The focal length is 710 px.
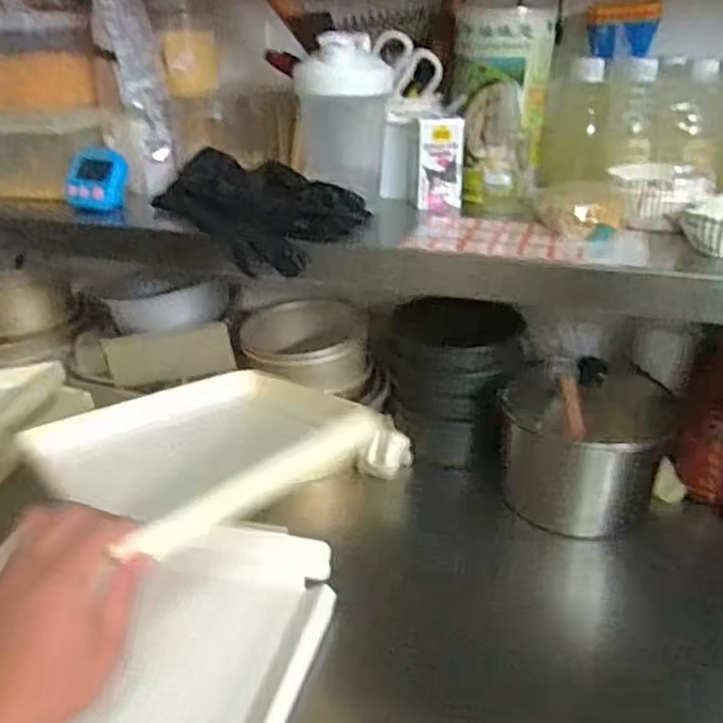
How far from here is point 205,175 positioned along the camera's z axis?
744 millimetres

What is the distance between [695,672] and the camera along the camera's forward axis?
0.800 meters

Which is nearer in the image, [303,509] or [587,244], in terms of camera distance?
[587,244]

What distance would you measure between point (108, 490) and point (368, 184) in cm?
39.3

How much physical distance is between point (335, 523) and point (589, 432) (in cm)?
33.2

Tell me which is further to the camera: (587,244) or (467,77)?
(467,77)

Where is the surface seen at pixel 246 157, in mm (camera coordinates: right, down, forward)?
(-127, -226, 788)

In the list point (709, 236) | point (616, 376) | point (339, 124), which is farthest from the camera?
point (616, 376)

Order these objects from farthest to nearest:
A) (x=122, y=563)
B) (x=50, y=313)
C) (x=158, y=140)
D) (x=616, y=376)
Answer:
1. (x=50, y=313)
2. (x=616, y=376)
3. (x=158, y=140)
4. (x=122, y=563)

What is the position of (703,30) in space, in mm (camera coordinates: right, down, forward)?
(369, -357, 764)

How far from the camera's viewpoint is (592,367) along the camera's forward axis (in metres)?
0.745

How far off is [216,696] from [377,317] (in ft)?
1.590

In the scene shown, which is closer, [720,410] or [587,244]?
[587,244]

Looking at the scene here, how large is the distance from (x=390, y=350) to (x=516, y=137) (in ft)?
0.965

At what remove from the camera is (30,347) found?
96.8 cm

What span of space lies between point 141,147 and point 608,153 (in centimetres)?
48.1

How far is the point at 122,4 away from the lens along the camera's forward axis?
741mm

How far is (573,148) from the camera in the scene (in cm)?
72.7

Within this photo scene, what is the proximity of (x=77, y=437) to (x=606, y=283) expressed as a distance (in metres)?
0.616

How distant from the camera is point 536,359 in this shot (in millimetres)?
873

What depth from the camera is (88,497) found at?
2.160 feet

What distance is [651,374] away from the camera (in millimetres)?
822

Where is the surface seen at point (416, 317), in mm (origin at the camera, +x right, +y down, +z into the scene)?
(65, -52, 843)
